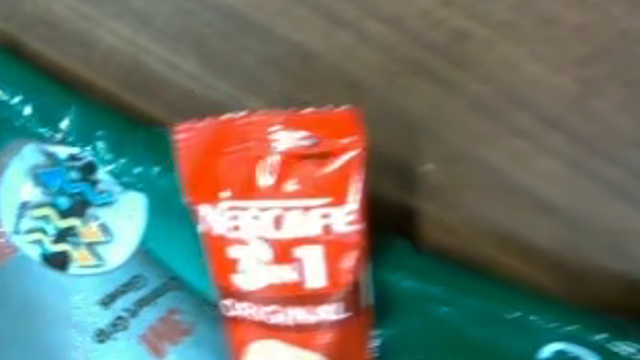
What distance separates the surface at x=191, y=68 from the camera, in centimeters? Close to 13.8 cm.
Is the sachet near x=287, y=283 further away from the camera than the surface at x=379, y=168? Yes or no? no
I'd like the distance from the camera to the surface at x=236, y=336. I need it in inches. 4.9 in.
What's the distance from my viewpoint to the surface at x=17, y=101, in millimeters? Its depth is about 128 mm.
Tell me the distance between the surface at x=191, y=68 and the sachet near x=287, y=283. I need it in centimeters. Estimated: 5.0 cm.
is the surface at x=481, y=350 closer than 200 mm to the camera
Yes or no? yes
